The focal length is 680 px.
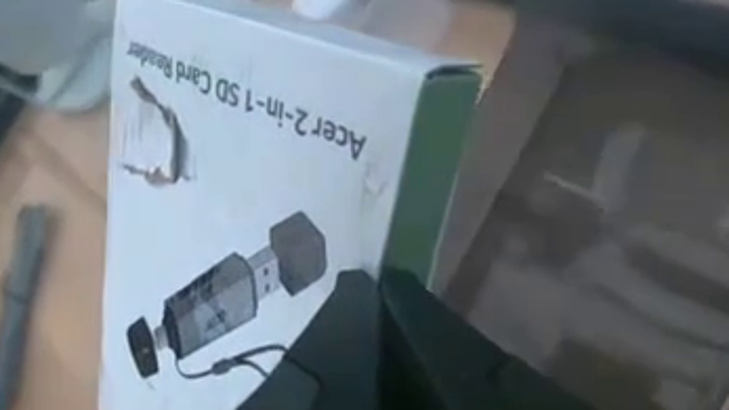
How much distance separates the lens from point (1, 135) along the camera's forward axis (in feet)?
1.862

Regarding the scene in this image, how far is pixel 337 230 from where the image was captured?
0.110 metres

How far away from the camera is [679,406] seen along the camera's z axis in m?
0.296

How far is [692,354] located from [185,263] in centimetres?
24.3

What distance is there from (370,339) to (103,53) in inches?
20.19

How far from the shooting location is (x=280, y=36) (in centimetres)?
11.4

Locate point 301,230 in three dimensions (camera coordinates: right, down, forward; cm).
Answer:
(-1.1, 0.4, 11.5)

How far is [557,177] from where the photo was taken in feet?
1.142

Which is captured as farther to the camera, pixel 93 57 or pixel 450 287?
pixel 93 57

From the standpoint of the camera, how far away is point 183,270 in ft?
0.446

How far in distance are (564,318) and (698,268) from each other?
0.194 ft

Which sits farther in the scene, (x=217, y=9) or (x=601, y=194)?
(x=601, y=194)

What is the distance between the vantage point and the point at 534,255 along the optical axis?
1.116 feet

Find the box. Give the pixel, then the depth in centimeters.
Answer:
(248, 219), 12.3 centimeters

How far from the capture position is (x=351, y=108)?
0.105 metres

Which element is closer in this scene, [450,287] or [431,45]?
[450,287]

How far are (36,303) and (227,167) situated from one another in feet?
1.387

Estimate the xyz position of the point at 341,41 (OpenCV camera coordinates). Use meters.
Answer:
(-0.004, -0.026, 0.111)
